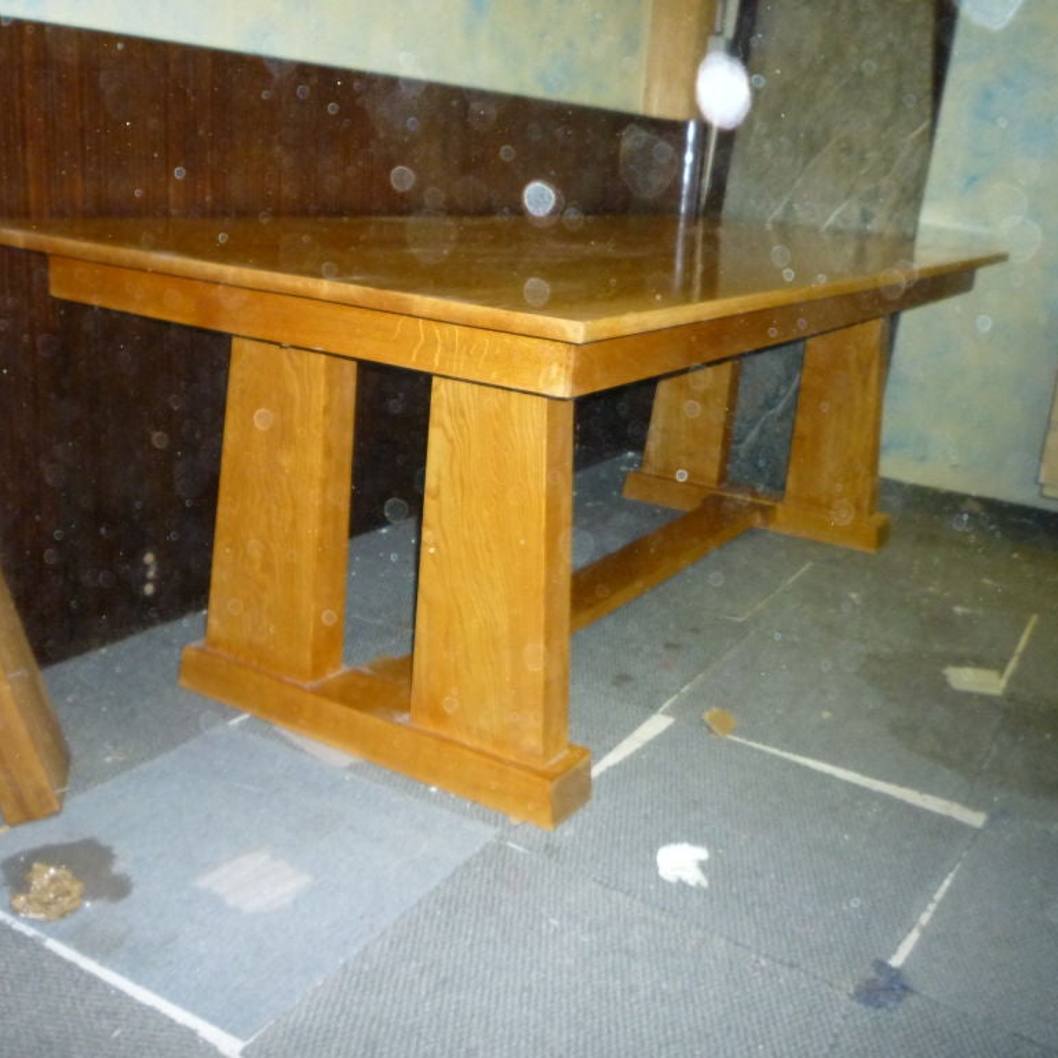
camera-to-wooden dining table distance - 292 centimetres
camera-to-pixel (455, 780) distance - 309 centimetres
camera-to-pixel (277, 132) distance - 361 centimetres
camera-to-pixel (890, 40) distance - 487 centimetres
